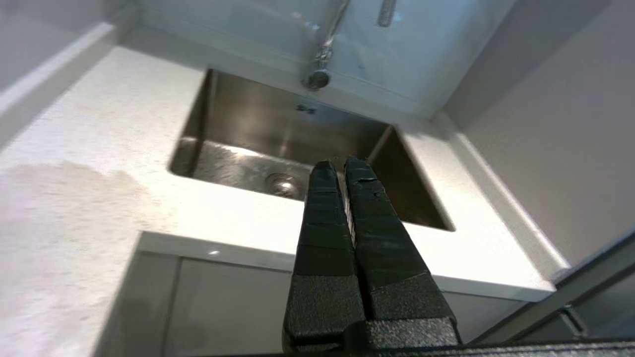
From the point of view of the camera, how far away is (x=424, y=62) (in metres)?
0.911

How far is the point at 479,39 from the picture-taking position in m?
0.852

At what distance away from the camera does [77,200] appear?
381 mm

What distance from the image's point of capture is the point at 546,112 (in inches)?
24.88

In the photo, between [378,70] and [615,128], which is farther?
[378,70]

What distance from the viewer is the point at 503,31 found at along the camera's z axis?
30.70 inches

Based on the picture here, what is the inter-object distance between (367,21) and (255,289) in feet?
2.316

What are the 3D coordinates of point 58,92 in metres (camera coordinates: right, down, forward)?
(-0.382, -0.134, 0.473)

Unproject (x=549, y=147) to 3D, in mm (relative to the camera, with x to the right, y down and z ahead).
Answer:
(445, -69, 610)

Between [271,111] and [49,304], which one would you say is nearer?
[49,304]

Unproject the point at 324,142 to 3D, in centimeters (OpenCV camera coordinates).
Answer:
(1.9, -10.6, 84.3)

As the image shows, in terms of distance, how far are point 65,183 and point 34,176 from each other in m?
0.032

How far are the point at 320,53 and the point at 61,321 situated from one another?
2.464 ft

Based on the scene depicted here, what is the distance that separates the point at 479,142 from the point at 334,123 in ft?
1.177

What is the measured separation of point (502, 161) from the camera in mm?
704

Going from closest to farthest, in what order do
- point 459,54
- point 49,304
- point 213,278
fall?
point 49,304
point 213,278
point 459,54

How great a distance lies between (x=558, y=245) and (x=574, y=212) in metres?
0.063

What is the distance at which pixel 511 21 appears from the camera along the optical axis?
30.07 inches

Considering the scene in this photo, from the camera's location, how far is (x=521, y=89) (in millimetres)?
699

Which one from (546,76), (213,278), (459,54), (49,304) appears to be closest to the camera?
(49,304)

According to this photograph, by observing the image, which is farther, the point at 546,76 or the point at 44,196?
the point at 546,76

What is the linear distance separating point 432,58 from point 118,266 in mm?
896

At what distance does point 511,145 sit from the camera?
69.0cm
